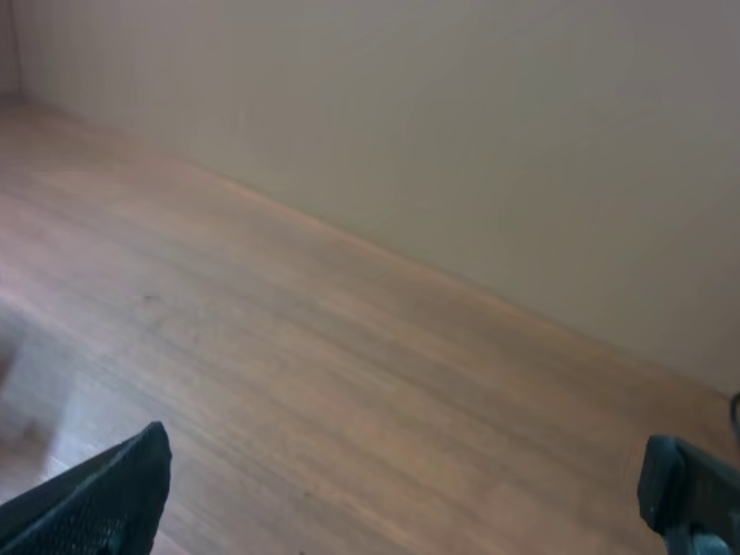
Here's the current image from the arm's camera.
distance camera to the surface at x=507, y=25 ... 54 centimeters
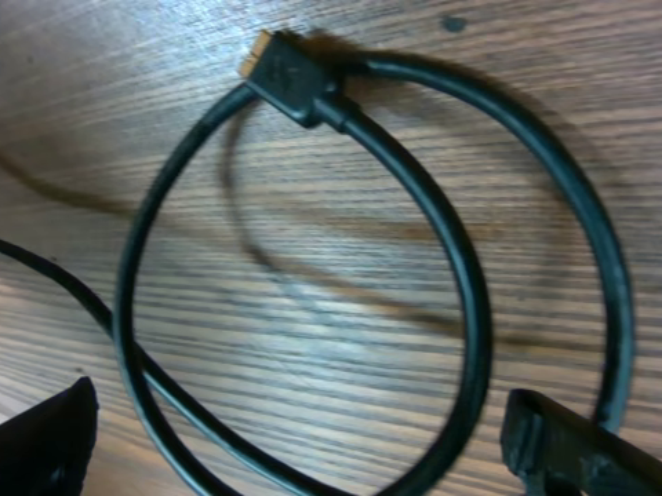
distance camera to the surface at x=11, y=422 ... 7 centimeters
